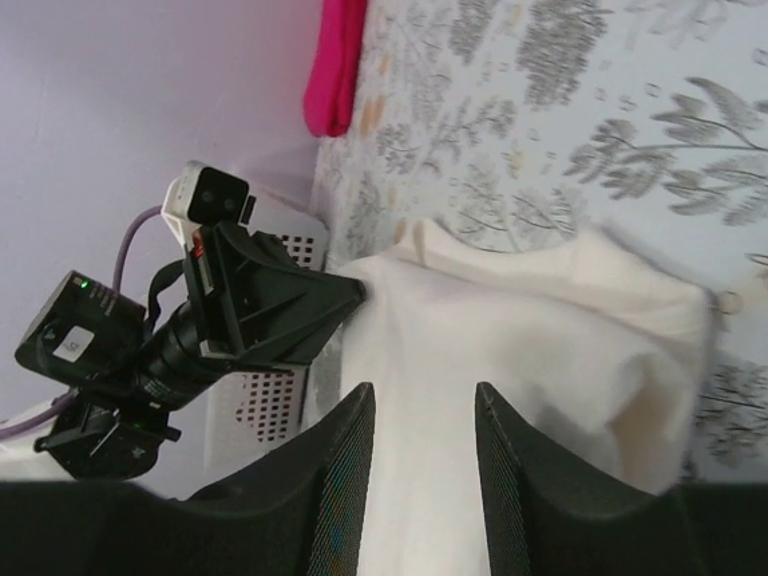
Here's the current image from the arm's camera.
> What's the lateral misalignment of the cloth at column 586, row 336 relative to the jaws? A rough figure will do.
5 cm right
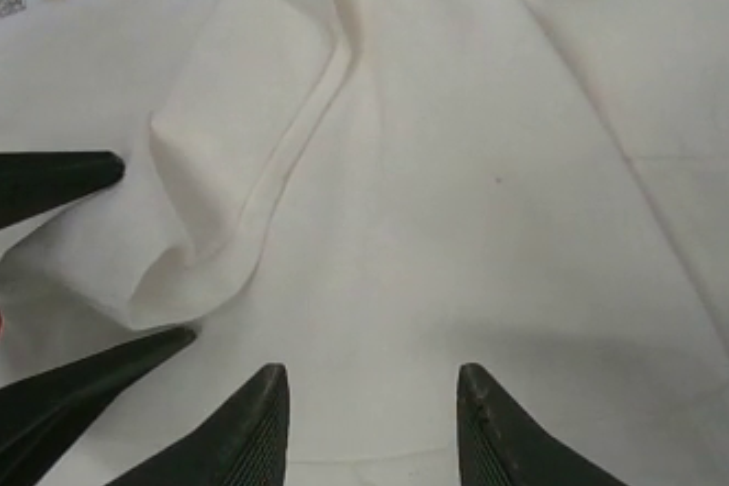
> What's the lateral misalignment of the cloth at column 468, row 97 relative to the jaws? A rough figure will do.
2 cm right
